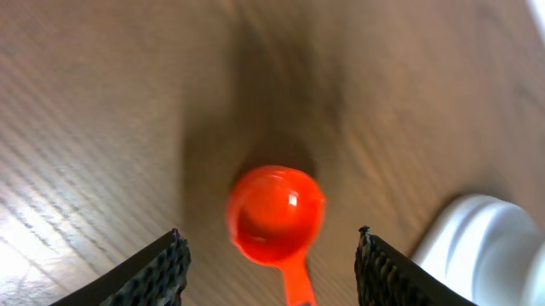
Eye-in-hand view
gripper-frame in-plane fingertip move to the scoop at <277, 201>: 3 millimeters right, 51 millimeters down
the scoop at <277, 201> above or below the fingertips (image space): above
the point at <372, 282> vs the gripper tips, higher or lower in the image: lower
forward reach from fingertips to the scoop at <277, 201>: 100 millimeters
